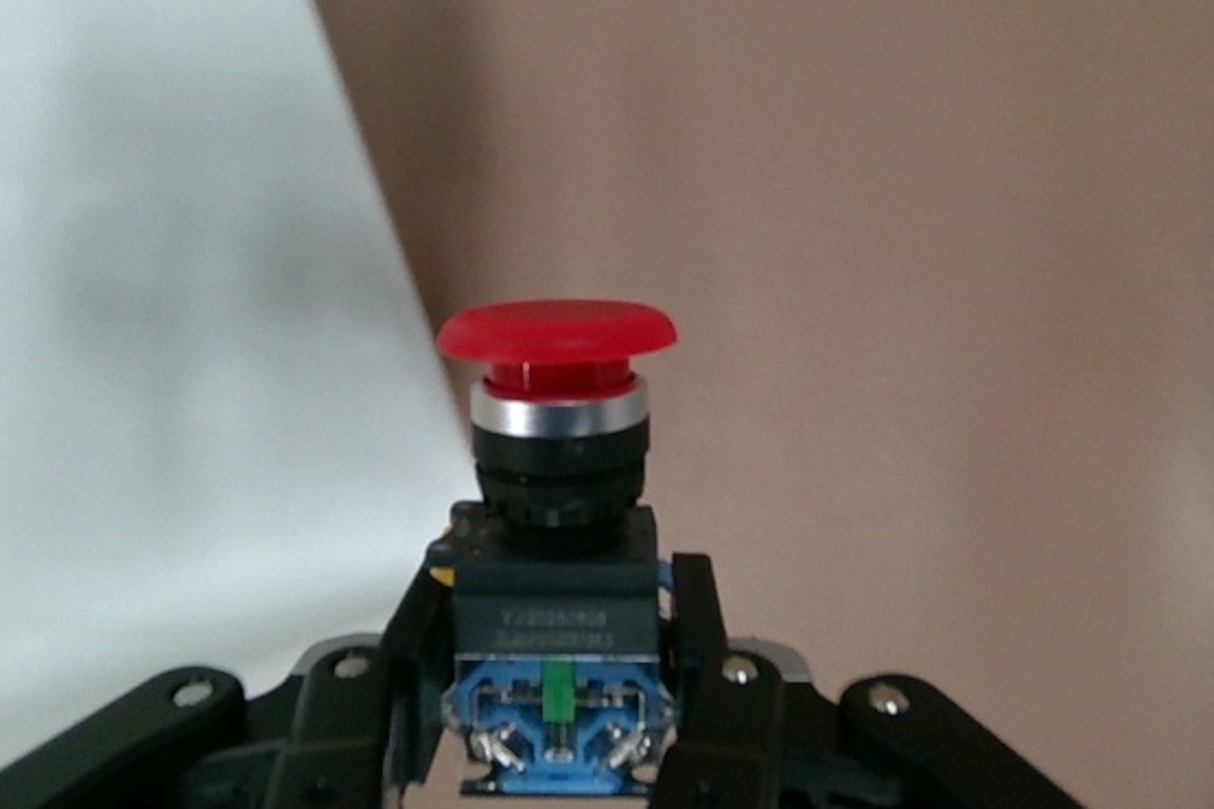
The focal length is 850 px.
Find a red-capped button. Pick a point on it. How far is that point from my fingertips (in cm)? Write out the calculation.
Where the fingertips would meet: pixel (573, 604), depth ≈ 16.4 cm
Red-capped button: pixel (547, 348), depth ≈ 13.1 cm
Ahead = object depth - fingertip depth = 13.1 - 16.4 = -3.3 cm
Right of the fingertips ≈ -0.2 cm
Down from the fingertips ≈ -5.2 cm
Total distance = sqrt(ahead^2 + right^2 + down^2) = sqrt((-3.3)^2 + (-0.2)^2 + (-5.2)^2) = 6.2 cm
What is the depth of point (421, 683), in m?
0.125
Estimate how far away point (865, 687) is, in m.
0.111
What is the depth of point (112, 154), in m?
0.254
